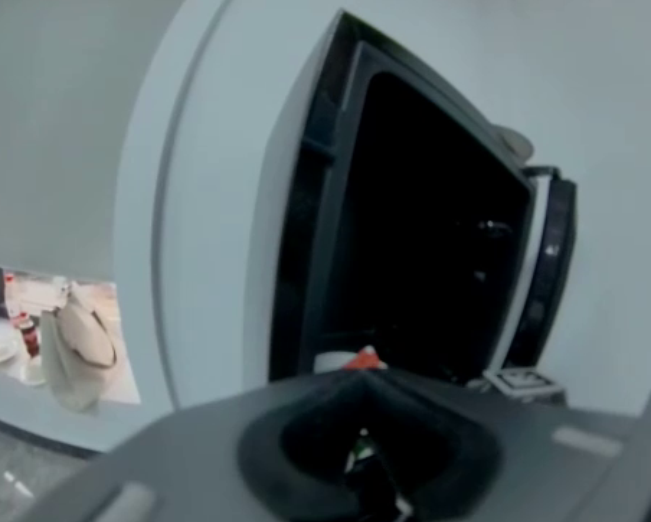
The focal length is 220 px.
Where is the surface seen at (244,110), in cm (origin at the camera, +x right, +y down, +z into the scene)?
(-18.9, -32.9, 41.9)

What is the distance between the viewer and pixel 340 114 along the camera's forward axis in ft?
0.40

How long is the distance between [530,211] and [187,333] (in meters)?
0.74

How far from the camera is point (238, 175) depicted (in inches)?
17.61

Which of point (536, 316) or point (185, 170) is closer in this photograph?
point (536, 316)

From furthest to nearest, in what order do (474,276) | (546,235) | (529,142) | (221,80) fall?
(221,80) > (474,276) > (546,235) > (529,142)

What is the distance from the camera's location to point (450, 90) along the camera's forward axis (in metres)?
0.14

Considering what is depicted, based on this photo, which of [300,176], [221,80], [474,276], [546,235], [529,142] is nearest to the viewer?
[300,176]

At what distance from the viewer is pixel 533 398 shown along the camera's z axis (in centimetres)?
11.9

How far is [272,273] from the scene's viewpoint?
0.14 m

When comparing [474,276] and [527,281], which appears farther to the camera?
[474,276]

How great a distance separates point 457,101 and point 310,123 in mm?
150

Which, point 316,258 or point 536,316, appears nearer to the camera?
point 316,258

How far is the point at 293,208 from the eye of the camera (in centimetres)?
12.5

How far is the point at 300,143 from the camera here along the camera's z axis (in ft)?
0.38

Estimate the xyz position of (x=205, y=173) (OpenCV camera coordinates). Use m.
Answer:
(-0.261, -0.183, 0.428)

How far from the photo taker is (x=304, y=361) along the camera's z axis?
0.489ft

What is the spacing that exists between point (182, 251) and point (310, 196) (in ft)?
1.45

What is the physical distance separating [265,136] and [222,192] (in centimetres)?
15.5

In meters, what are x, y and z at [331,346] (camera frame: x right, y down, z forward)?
(0.012, 0.207, 0.504)

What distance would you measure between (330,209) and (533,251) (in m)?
0.35

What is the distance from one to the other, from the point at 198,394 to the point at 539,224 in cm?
85.3

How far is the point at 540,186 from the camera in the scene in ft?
0.79
